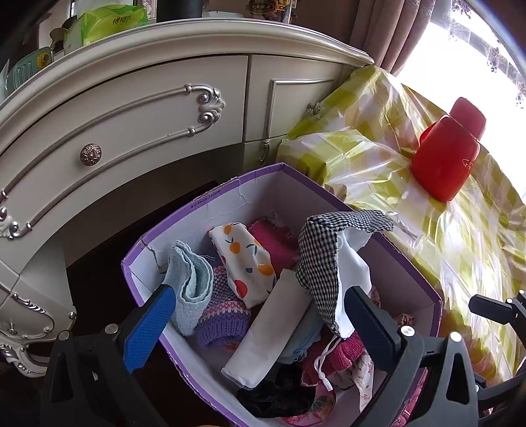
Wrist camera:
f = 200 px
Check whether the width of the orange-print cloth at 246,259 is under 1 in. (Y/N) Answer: N
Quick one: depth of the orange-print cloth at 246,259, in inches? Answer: 8.7 in
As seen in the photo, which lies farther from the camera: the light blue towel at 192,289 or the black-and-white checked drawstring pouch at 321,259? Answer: the light blue towel
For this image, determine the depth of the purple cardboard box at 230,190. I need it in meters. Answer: 0.244 m
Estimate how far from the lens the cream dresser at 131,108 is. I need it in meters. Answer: 0.171 m
